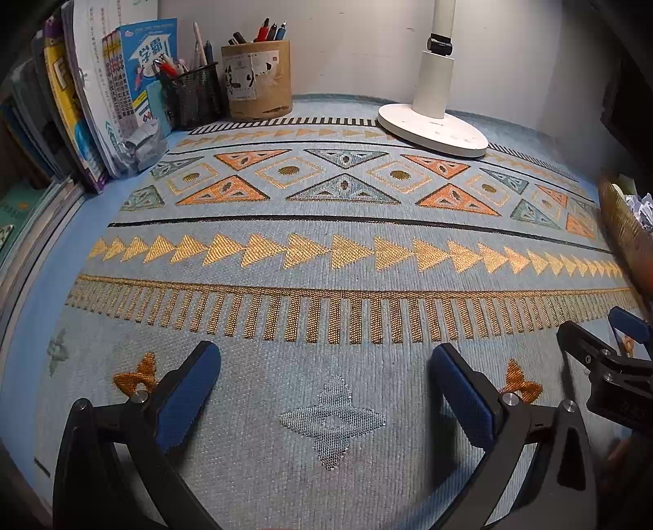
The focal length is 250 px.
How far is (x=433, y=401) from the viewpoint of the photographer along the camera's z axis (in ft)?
0.322

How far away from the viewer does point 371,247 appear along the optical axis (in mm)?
154

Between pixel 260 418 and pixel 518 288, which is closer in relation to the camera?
pixel 260 418

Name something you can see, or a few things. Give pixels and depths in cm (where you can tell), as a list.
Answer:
- patterned blue mat [326, 253]: 15.1 cm
- cardboard pen holder [257, 78]: 24.3 cm
- black mesh pen cup [194, 98]

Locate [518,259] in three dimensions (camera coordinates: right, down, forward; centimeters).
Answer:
(14.9, -1.0, 15.0)

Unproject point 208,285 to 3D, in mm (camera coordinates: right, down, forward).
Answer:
(-67, 8, 136)

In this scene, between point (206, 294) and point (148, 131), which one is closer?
point (206, 294)

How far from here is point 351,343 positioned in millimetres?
117

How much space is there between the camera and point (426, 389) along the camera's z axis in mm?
102

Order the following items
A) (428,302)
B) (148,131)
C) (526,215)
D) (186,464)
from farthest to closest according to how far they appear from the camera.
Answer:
(148,131) → (526,215) → (428,302) → (186,464)

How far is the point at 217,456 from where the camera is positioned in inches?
3.23

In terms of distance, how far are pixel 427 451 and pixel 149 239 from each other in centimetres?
22.3

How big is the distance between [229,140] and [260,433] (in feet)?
0.981

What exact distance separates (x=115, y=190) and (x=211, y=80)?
8.32 inches

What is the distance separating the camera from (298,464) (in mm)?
83

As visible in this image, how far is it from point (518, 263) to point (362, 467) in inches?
6.81

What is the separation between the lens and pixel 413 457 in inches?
3.25

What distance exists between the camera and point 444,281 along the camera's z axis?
139mm
